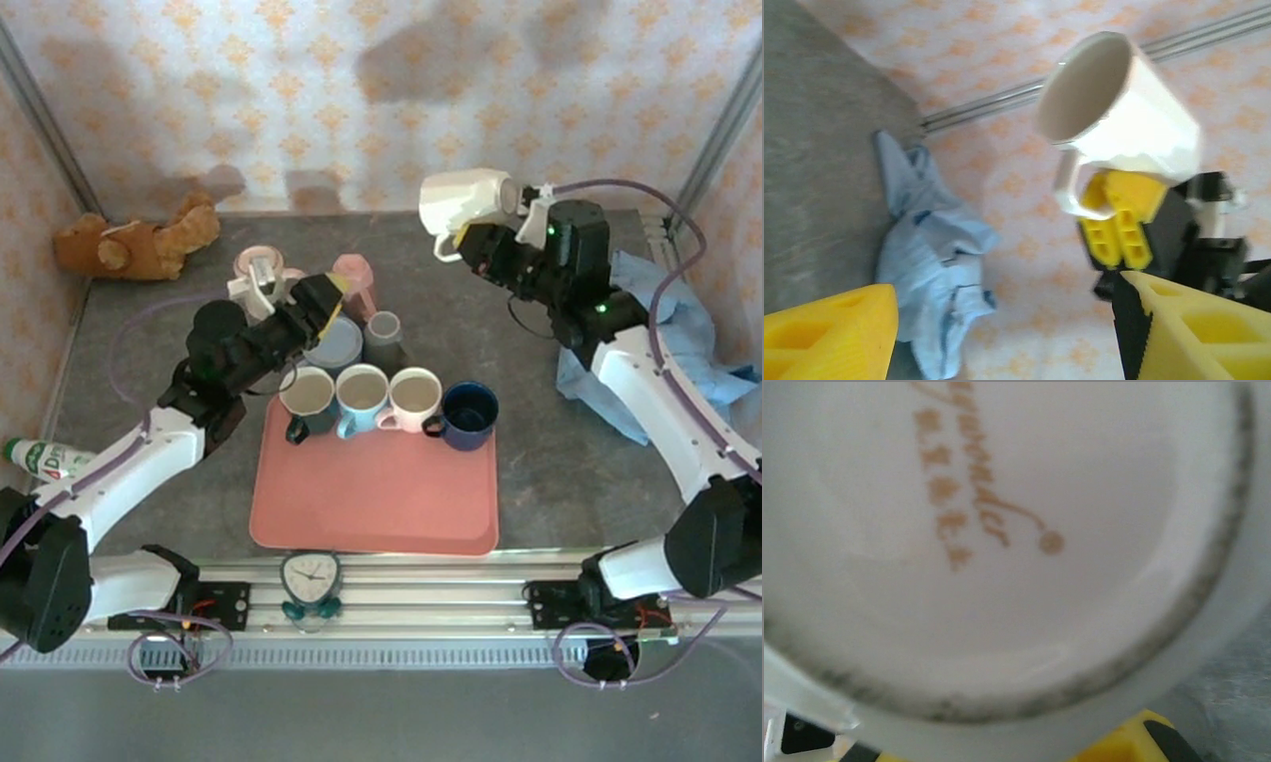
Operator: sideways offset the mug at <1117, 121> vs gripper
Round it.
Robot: Right: 6 cm
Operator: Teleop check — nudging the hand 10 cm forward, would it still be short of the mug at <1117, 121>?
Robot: Yes
